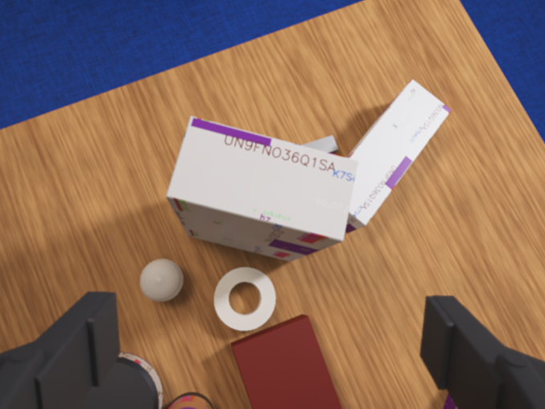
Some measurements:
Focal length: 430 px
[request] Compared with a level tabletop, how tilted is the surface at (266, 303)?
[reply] ~0 deg.
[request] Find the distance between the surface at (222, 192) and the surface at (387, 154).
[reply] ~22 centimeters.
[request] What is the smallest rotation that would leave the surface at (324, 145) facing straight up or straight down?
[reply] ~0 deg.
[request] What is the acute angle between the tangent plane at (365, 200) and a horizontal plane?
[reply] ~0 deg.
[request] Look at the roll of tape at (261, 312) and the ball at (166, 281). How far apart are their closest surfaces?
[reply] ~3 centimeters.
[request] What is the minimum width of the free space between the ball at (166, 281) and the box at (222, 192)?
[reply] ~3 centimeters.
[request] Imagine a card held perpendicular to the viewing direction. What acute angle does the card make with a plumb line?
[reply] ~77 deg.
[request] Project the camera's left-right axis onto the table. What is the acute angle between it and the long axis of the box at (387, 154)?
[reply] ~51 deg.
